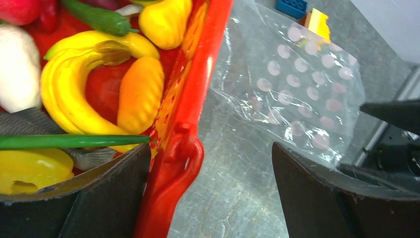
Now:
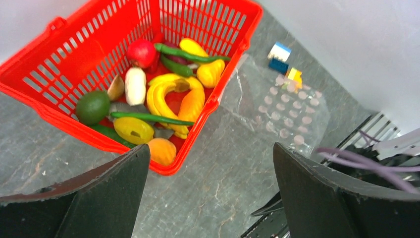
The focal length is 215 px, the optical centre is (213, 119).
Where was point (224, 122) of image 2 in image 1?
[218, 119]
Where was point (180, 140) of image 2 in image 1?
hidden
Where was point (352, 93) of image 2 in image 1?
[388, 41]
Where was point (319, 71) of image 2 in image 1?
[346, 8]
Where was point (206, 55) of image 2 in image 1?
out of view
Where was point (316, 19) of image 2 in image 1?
out of view
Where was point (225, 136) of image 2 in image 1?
[223, 143]
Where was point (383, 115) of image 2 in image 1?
out of view
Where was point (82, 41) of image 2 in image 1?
out of view
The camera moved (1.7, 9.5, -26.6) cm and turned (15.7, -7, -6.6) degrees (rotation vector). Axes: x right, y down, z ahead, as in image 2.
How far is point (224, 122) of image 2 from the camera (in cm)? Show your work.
Same point in image 1: (218, 119)
Lens distortion: small
With the camera's turn undone = (218, 119) rotated by (-15.7, 7, 6.6) degrees = (242, 182)
Parallax in y = 182 - 122 = 60 px
Pixels from centre = 182 - 119 = 63 px
Depth = (focal length * move down - pixels from centre * move ahead) / parallax = (215 * 9.5 - 63 * (-26.6)) / 60 = (2042.5 - (-1675.8)) / 60 = 3718.3 / 60 = 62.0 cm
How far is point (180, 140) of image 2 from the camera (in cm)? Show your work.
Same point in image 1: hidden, so can't triangulate
Estimated depth: about 56.5 cm
